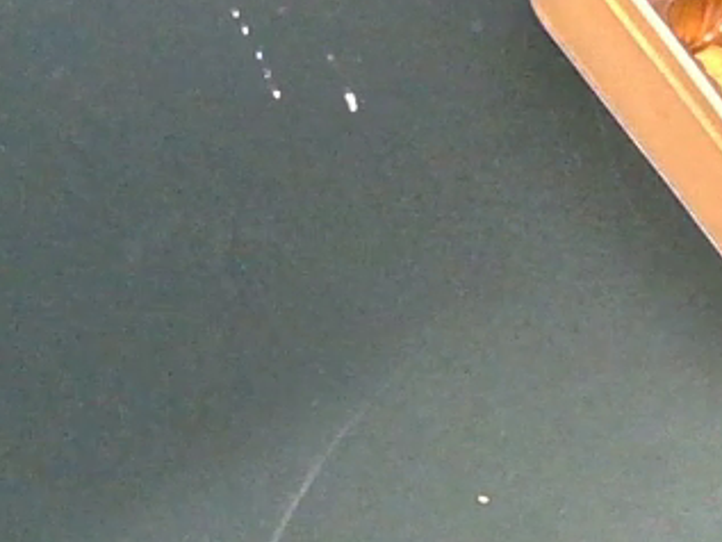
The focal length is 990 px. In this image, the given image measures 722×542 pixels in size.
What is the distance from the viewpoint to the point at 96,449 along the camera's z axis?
27.3 centimetres

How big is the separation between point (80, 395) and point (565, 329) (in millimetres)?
126

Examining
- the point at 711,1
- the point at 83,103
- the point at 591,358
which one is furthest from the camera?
the point at 83,103

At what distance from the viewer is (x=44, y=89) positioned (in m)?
0.292

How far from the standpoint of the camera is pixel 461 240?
278mm

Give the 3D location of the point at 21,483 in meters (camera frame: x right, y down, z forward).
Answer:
(-0.081, 0.053, 0.273)

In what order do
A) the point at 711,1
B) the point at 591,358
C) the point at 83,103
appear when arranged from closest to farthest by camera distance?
1. the point at 711,1
2. the point at 591,358
3. the point at 83,103

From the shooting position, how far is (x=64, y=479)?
272 mm

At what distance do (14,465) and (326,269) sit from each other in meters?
0.090

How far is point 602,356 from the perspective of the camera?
0.885 ft

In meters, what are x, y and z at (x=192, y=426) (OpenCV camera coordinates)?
(-0.041, 0.040, 0.273)

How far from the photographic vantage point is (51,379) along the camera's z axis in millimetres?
277

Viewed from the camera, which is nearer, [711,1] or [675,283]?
[711,1]

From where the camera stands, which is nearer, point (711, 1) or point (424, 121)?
point (711, 1)

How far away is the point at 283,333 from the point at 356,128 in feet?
0.198

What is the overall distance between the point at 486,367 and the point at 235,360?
0.066m

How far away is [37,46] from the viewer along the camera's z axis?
0.295 metres

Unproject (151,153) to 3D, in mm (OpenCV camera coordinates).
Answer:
(-54, -32, 288)

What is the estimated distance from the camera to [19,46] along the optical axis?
29.5cm

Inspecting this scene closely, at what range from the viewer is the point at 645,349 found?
0.884ft

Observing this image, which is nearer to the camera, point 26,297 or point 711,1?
point 711,1

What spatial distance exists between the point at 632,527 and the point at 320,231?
0.117 metres
